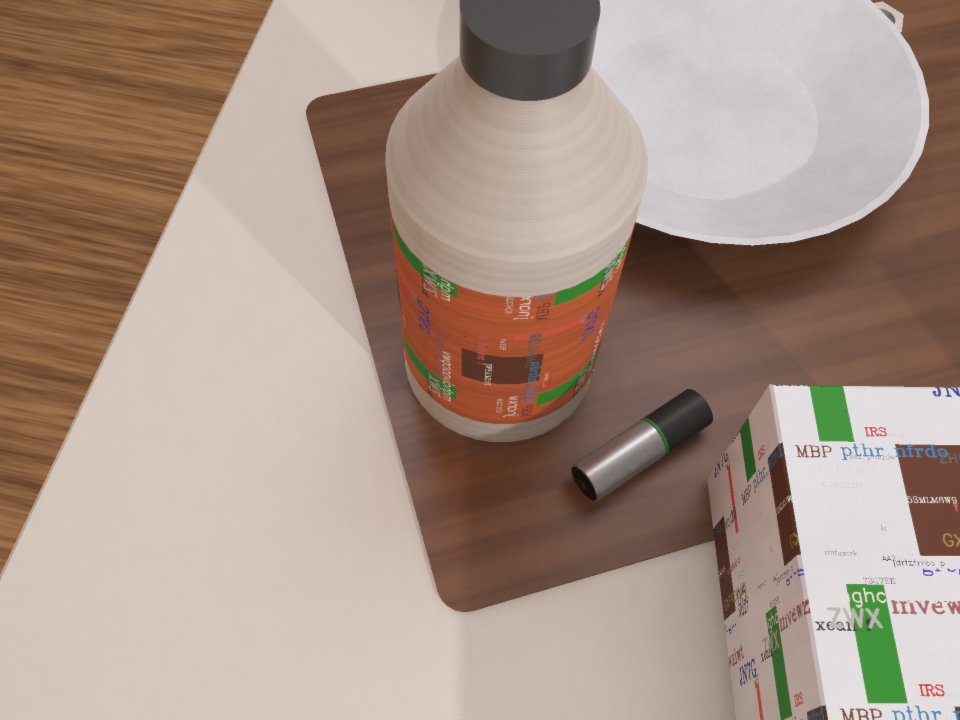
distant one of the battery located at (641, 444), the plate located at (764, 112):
The plate
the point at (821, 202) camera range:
13.8 inches
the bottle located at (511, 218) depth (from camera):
8.6 inches
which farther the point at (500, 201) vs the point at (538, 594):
The point at (538, 594)
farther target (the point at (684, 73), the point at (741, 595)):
The point at (684, 73)
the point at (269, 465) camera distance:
12.3 inches
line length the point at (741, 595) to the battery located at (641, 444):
2.2 inches
